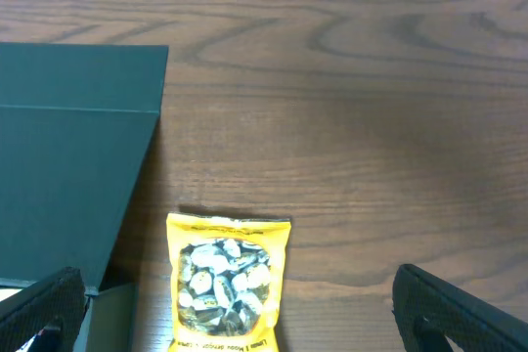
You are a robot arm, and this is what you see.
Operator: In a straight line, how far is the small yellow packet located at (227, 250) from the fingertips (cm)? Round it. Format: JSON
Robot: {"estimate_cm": 18}
